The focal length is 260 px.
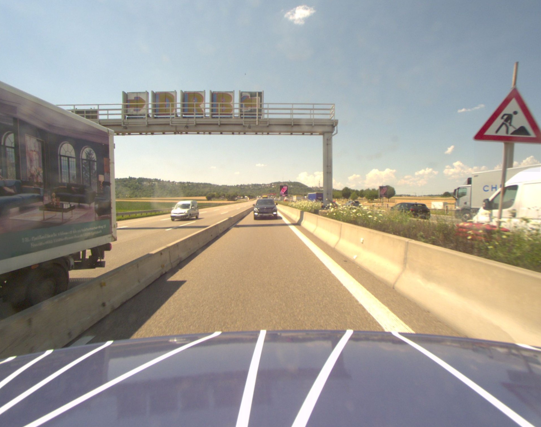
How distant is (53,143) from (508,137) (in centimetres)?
762

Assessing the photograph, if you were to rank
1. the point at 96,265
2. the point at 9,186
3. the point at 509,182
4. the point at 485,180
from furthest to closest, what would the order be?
the point at 485,180 > the point at 509,182 > the point at 96,265 > the point at 9,186

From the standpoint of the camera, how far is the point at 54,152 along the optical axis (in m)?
3.61

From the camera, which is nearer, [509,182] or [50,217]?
[50,217]

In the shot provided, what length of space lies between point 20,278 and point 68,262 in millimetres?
773

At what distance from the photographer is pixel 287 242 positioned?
400 inches

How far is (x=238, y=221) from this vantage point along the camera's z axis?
65.6ft

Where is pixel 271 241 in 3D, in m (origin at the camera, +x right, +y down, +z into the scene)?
(0.02, 1.14, 10.38)

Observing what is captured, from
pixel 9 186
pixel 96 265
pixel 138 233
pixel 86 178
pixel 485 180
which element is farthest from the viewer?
pixel 485 180

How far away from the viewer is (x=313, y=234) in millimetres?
11317

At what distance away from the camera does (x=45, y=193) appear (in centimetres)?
346

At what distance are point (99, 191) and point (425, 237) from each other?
728 centimetres

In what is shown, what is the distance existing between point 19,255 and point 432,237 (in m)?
7.18

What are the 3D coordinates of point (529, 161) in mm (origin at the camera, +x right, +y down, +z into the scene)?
(4666, -953, 4712)

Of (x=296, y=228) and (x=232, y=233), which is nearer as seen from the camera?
(x=232, y=233)

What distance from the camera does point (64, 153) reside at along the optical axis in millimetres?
3798

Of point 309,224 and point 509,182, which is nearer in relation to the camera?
point 309,224

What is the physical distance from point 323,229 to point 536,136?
20.7 feet

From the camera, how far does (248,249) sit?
894 cm

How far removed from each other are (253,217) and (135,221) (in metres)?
10.8

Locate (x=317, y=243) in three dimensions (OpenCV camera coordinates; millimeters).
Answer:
(1759, 1117, 9829)

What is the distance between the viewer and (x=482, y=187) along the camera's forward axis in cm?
1731

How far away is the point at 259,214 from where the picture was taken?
20.2 meters
